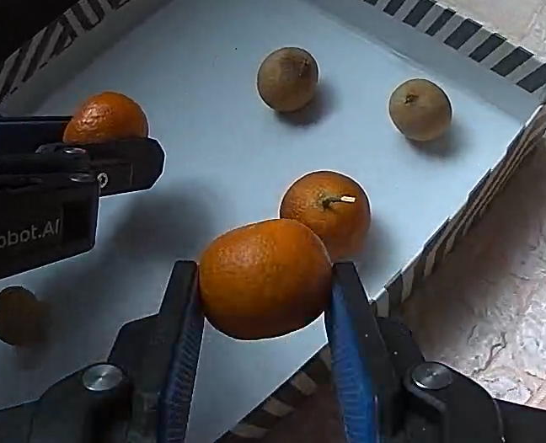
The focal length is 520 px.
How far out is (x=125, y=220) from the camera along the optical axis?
8.74 inches

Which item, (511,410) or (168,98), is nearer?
(511,410)

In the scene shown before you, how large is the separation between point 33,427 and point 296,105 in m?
0.174

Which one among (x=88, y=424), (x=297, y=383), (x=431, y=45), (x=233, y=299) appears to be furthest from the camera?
(x=431, y=45)

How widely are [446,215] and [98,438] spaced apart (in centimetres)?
15.2

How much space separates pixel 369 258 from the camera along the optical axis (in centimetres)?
18.7

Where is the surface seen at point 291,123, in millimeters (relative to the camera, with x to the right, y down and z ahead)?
(8, -43, 224)

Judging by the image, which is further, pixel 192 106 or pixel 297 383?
pixel 192 106

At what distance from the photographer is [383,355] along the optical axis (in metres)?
0.088

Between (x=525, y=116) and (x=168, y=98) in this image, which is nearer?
(x=525, y=116)

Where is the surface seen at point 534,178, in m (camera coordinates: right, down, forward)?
(0.103, -0.014, 0.185)

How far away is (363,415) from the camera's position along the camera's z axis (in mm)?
80

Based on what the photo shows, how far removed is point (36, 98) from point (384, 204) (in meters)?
0.202

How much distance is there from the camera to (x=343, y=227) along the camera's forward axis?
16.9 centimetres

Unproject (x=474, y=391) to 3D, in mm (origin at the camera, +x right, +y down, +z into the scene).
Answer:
(33, 29, 78)

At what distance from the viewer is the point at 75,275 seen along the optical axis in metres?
0.214

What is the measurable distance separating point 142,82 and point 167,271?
11.0 centimetres

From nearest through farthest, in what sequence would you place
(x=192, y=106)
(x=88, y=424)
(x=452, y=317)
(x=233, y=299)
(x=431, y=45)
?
(x=88, y=424), (x=233, y=299), (x=452, y=317), (x=431, y=45), (x=192, y=106)

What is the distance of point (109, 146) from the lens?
6.48 inches

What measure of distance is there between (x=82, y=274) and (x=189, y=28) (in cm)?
14.7

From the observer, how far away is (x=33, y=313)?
0.194 m

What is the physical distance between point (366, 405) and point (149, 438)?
34mm

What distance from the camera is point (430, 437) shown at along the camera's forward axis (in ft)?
0.242
